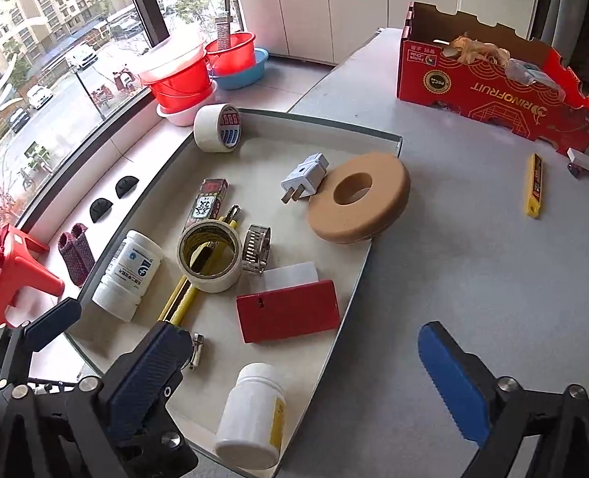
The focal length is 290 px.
The camera's distance to the round table at pixel (504, 285) comes out to 7.4 inches.
Of the spot at pixel (74, 292) and the plug at pixel (305, 179), the lower depth value goes to the plug at pixel (305, 179).
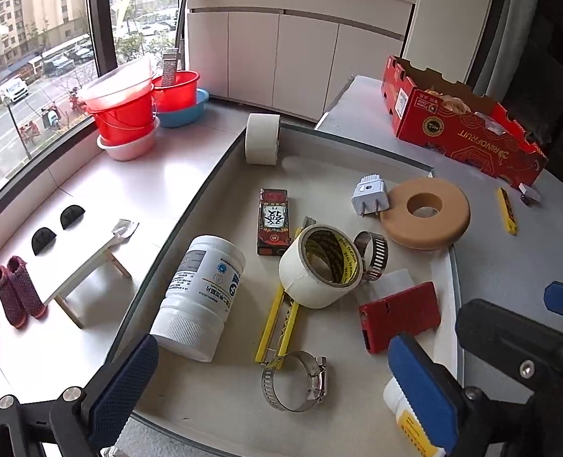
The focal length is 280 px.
The camera's distance to the hose clamp at pixel (296, 381) comes out to 5.8 inches.
Of the spot at pixel (388, 326) and the spot at pixel (467, 317), the lower depth value goes to the spot at pixel (467, 317).
